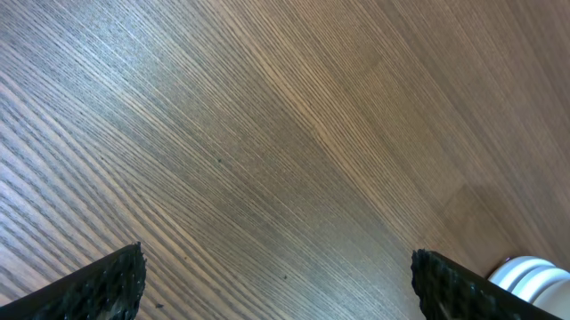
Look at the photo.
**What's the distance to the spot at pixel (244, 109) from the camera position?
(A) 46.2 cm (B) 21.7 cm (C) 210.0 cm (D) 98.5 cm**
(B) 21.7 cm

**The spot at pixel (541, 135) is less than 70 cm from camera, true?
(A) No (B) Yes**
(B) Yes

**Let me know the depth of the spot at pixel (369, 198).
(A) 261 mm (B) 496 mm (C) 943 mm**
(A) 261 mm

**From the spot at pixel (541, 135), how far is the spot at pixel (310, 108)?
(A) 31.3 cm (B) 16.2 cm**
(A) 31.3 cm

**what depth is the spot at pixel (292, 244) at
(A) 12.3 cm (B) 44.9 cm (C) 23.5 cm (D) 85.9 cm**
(C) 23.5 cm

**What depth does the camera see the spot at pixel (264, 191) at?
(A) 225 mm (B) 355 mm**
(A) 225 mm

